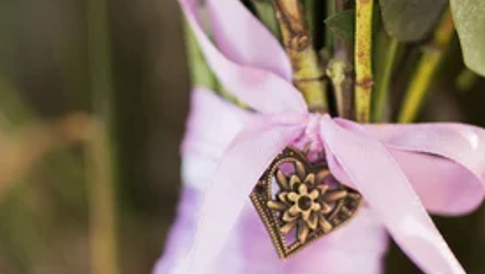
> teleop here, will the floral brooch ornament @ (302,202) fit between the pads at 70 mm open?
yes
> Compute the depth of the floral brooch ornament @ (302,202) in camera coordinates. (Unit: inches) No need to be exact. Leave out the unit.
17
